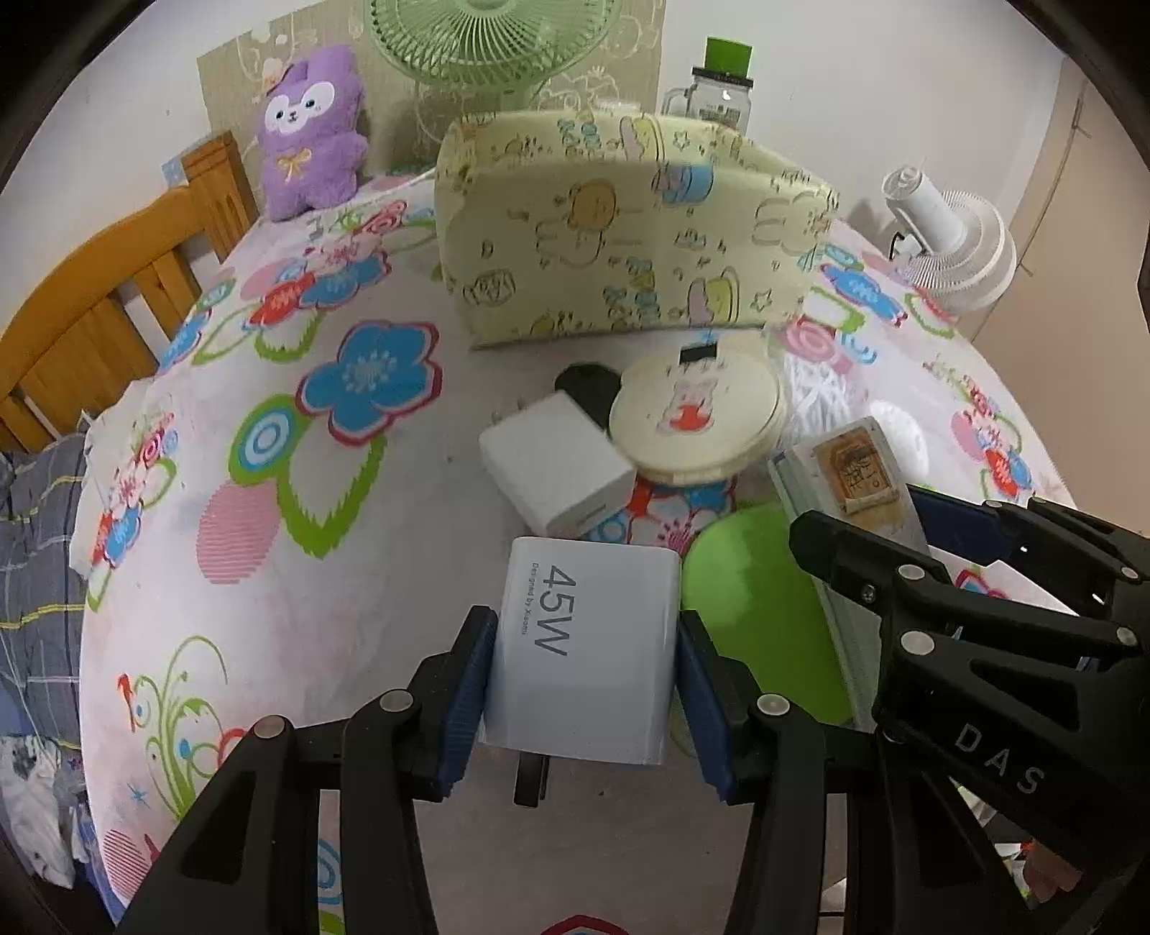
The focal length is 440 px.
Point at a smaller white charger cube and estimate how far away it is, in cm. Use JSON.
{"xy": [553, 462], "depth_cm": 15.3}
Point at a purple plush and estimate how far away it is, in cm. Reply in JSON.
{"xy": [309, 180], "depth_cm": 31.5}
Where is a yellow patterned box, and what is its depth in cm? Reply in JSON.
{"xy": [573, 222], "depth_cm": 15.8}
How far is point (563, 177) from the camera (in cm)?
13.8
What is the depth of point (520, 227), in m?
0.157
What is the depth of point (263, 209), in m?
0.371
